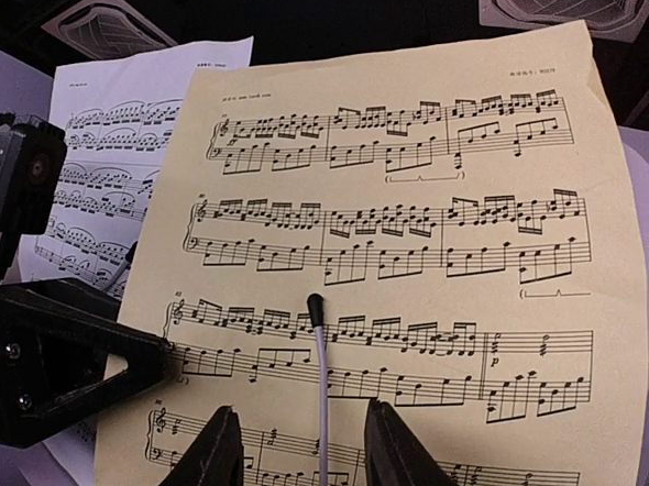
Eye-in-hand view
EE-frame vertical error the sheet at pixel <442, 187>: Up by 0.040 metres.
the sheet at pixel <442, 187> forward separation from the jaw tips along the gripper's pointing direction: 0.078 metres.
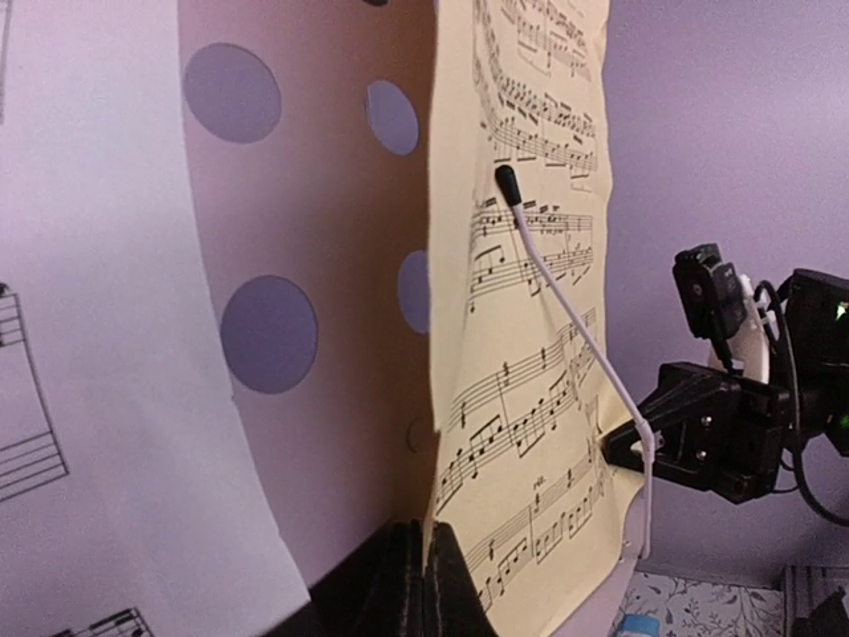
the sheet at pixel <532, 500> forward separation from the jaw tips along the gripper's pointing direction: 0.041 metres.
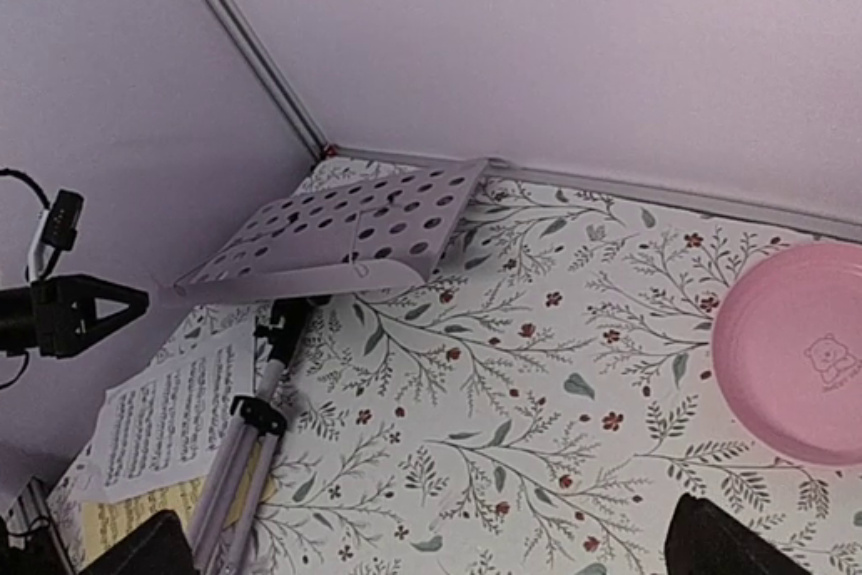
the pink round plate at pixel <832, 361> forward separation from the jaw tips along the gripper's pointing direction: 0.221 metres.
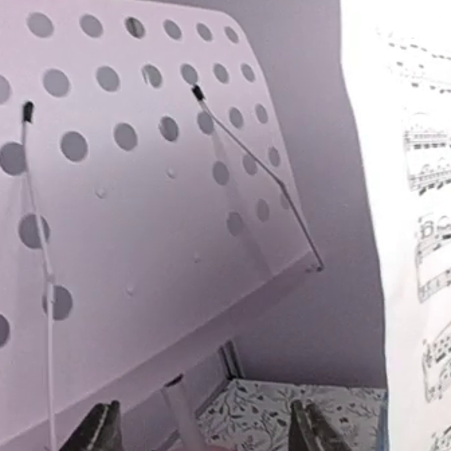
the sheet at pixel <436, 51> forward separation from the jaw tips along the gripper's pointing direction: 0.168 metres.
